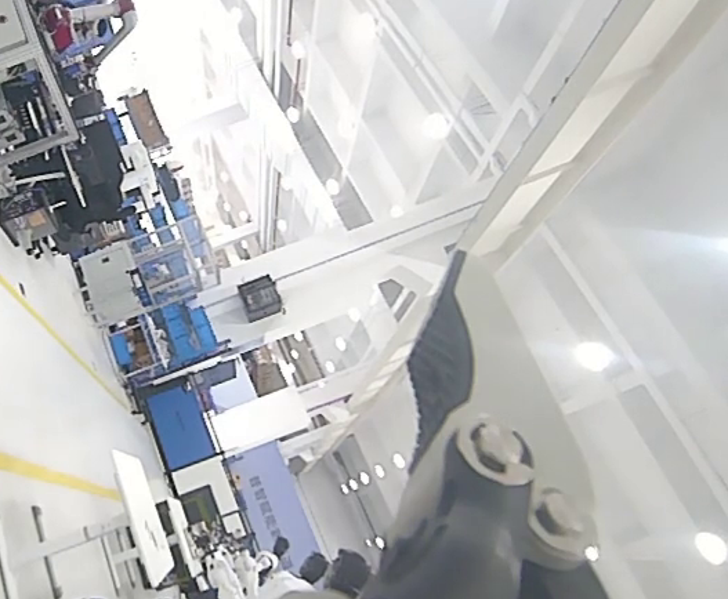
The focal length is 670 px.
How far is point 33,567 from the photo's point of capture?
121.29 inches

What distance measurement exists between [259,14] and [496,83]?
3548 mm

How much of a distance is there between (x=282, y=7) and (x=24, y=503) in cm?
730.2

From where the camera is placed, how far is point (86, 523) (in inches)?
175.08

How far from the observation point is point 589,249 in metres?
7.159

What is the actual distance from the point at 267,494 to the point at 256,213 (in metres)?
3.829

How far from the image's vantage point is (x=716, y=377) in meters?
6.477

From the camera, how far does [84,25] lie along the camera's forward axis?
4656 millimetres

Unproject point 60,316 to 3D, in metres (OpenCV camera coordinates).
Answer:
(-2.789, 0.216, 5.871)

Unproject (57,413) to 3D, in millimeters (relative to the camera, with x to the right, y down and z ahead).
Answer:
(-2228, 904, 4692)

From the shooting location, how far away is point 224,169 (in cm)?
924.6

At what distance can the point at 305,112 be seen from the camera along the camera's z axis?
9586mm

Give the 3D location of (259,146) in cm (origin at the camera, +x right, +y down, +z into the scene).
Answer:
(-140.2, -215.9, 938.8)

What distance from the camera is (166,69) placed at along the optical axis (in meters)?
8.615

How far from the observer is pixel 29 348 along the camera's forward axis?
175.33 inches
